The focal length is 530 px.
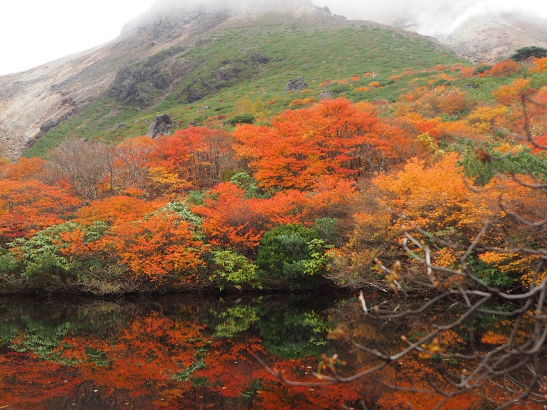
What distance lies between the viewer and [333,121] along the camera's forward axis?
99.8ft

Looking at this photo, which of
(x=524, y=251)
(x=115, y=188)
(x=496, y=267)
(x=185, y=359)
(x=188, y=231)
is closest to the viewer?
(x=524, y=251)

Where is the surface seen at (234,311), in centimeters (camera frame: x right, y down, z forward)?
(-169, 458, 2240)

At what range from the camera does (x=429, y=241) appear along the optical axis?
1977 cm

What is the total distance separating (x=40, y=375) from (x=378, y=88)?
4894 centimetres

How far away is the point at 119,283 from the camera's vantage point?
86.4 feet

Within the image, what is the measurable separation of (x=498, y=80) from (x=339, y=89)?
16.7 m

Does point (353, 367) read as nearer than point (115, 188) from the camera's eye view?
Yes

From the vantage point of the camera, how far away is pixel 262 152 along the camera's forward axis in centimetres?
3170

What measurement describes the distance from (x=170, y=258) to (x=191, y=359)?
11805 millimetres

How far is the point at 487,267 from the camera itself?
781 inches

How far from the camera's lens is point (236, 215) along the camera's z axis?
86.9 ft

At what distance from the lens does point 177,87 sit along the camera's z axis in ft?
262

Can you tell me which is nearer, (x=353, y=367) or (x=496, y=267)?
(x=353, y=367)

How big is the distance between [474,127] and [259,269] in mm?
18022

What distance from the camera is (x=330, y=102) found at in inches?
1220

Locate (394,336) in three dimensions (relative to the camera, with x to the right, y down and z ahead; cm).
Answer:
(363, 395, 1574)

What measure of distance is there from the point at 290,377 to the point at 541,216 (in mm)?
9560

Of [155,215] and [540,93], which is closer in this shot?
[155,215]

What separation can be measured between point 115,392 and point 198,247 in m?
15.0

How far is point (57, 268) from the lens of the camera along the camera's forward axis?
2675cm

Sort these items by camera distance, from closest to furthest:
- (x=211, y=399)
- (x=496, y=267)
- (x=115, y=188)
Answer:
1. (x=211, y=399)
2. (x=496, y=267)
3. (x=115, y=188)

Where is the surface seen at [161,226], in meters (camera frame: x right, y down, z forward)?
(-5.49, 1.04, 25.58)
